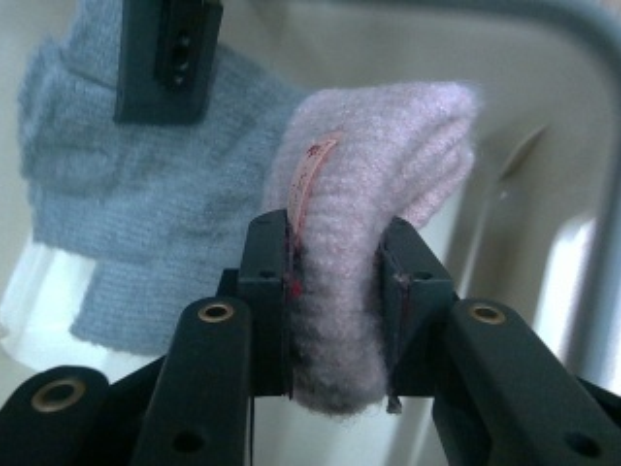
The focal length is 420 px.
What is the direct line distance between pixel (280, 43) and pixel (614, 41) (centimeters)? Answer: 11.7
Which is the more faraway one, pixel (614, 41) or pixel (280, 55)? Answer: pixel (280, 55)
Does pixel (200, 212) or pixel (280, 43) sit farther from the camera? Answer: pixel (280, 43)
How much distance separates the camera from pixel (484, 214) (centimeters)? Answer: 19.3
